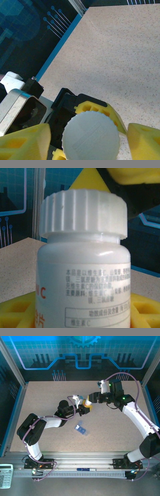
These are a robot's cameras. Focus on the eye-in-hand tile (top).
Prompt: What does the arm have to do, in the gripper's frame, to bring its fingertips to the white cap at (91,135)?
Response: 0.2 cm right, then 0.1 cm down, then 0.4 cm back

